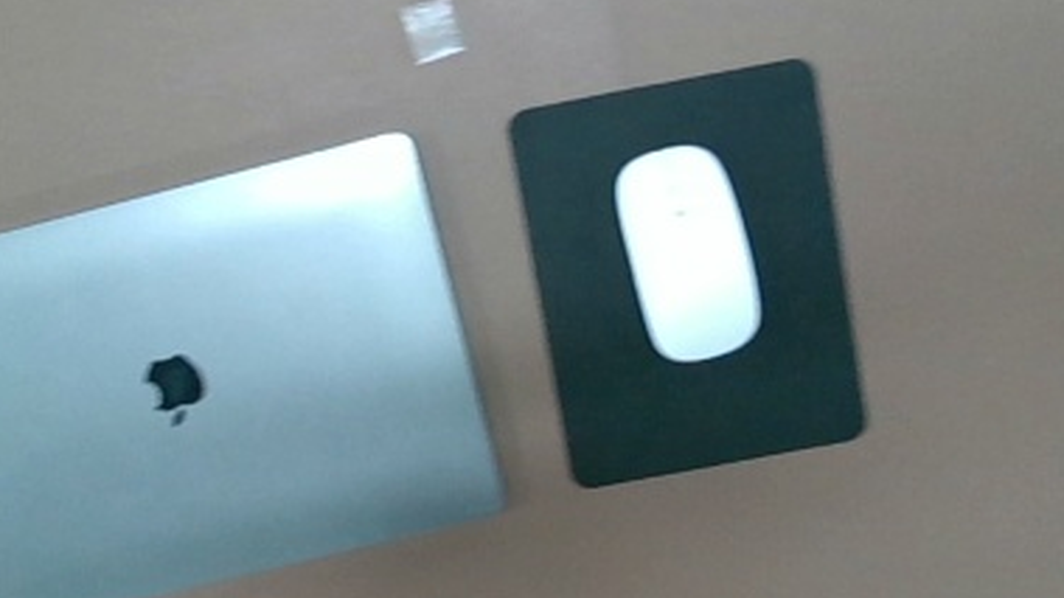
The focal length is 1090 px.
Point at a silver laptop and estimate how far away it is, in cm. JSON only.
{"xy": [192, 386], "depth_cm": 57.6}
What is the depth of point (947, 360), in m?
0.582
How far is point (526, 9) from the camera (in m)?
0.561
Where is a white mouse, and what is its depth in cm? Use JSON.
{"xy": [683, 237], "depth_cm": 57.3}
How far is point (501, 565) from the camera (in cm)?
59.9
